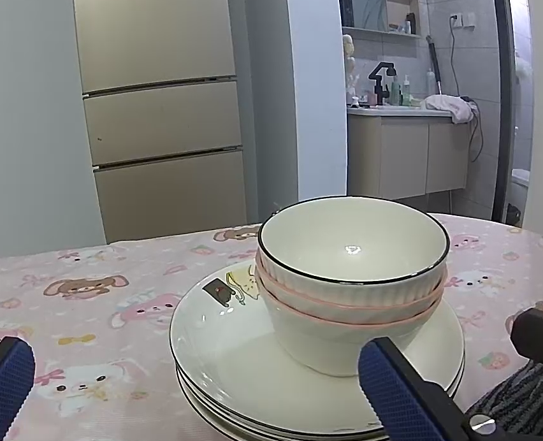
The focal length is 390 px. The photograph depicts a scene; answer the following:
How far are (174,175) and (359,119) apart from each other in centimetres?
86.6

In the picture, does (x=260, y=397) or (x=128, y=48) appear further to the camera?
(x=128, y=48)

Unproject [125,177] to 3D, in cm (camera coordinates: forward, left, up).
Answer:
(123.5, 48.4, 14.6)

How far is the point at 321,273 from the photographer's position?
25.5cm

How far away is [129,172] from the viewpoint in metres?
1.235

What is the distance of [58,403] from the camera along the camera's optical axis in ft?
0.763

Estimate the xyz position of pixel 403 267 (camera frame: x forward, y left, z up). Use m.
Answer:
(0.248, -0.088, -0.030)

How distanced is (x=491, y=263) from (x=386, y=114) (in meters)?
1.317

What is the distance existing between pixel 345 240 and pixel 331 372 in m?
0.091

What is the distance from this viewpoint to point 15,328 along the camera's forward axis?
31.8cm

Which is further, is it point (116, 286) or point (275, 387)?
point (116, 286)

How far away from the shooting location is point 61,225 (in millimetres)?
1677

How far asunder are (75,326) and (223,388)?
0.177m

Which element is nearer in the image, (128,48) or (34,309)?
(34,309)

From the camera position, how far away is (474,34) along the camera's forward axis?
1.844 meters

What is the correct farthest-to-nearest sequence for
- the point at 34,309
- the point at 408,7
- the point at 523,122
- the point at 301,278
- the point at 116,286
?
the point at 523,122 > the point at 408,7 > the point at 116,286 > the point at 34,309 > the point at 301,278

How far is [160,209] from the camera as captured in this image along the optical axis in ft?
4.317

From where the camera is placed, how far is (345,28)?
1885 mm

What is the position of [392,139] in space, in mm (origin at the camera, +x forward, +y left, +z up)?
(1692, -559, 361)

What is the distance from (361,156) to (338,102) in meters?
0.296

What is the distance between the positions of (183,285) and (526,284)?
404mm

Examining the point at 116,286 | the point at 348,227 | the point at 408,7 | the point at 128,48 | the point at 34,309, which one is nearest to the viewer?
the point at 348,227

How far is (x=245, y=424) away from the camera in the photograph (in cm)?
18.1
